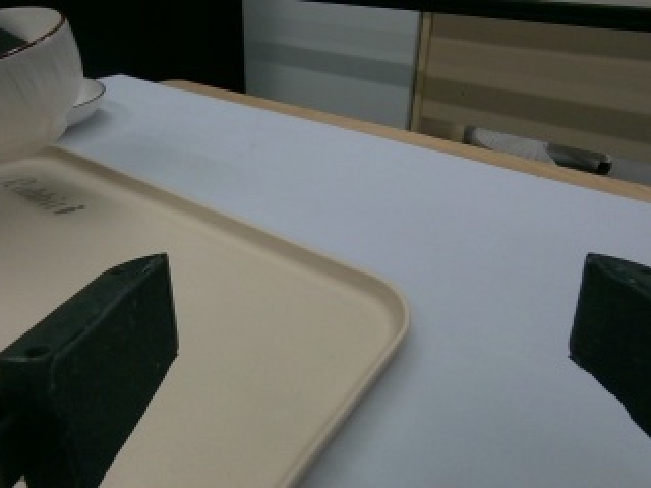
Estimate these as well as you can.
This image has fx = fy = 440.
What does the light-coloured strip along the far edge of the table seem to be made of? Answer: Wood
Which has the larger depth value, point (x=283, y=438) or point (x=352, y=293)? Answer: point (x=352, y=293)
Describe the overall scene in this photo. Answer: A beige tray with rounded corners and some dark lettering lies on a white surface, with a pale rimmed bowl or cup at the upper left. Two dark gripper jaws reach in from the left and right sides. Behind the table are a dark area and pale and tan panels.
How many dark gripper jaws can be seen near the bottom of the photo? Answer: Two
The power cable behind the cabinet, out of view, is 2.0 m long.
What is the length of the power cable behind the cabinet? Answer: 2.0 m
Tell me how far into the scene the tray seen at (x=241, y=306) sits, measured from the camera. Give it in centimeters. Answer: 23.1 cm
